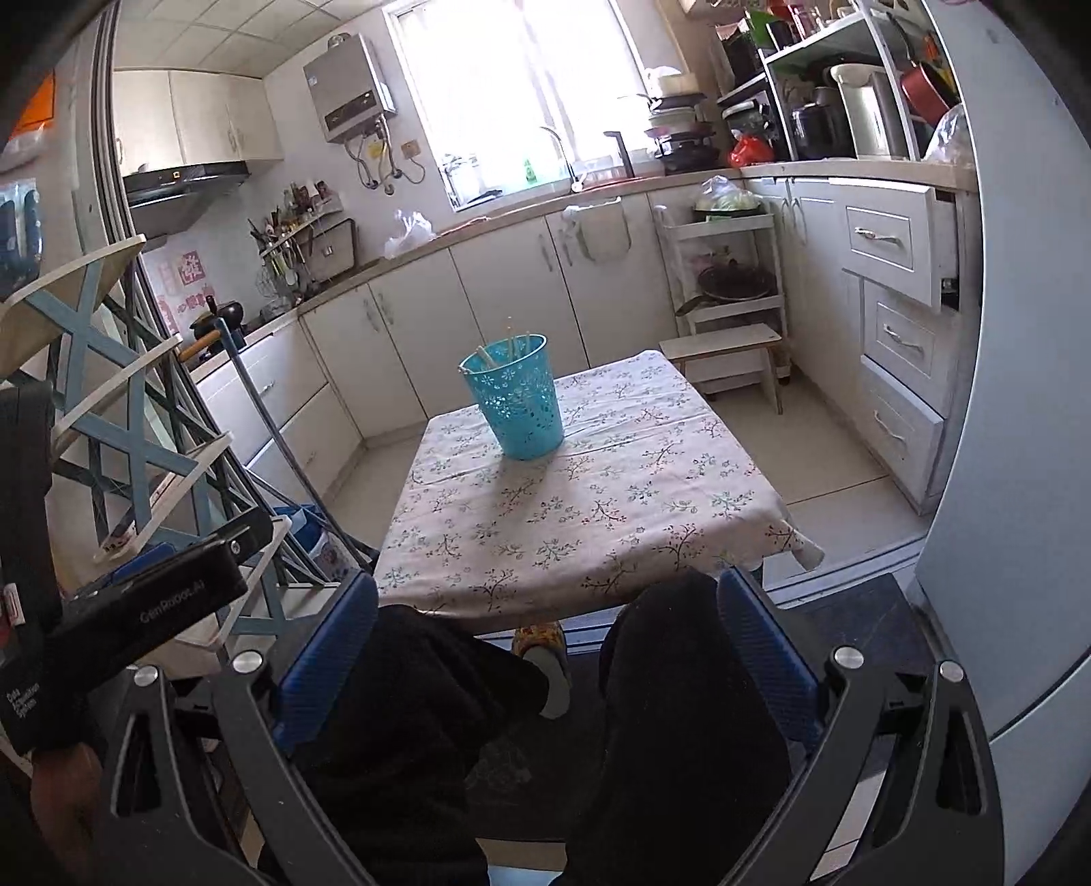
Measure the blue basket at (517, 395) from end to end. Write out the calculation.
Physical span ≈ 19.6 cm
Opposite edges: (500, 341), (523, 459)
Span in pixels = √((523 − 500)² + (459 − 341)²) = 120 px
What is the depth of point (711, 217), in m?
1.074
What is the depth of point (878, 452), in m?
0.841
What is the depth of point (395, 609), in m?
0.379
